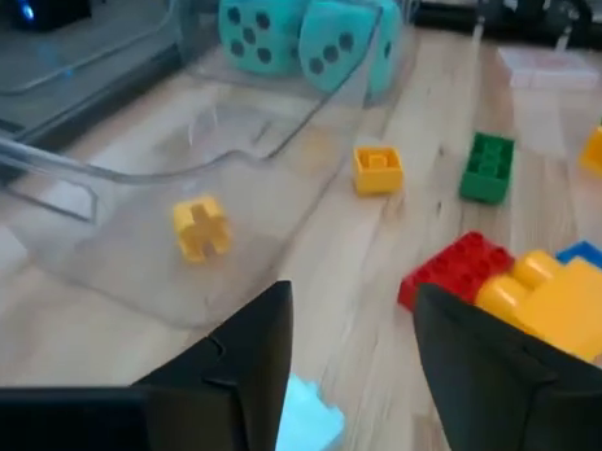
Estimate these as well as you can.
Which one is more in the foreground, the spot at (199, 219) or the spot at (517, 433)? spot at (517, 433)
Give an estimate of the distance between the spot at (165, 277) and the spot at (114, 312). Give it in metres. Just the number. 0.033
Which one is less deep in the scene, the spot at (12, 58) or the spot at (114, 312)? spot at (114, 312)
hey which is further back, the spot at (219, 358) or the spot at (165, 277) spot at (165, 277)
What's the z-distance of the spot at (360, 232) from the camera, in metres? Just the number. 0.284
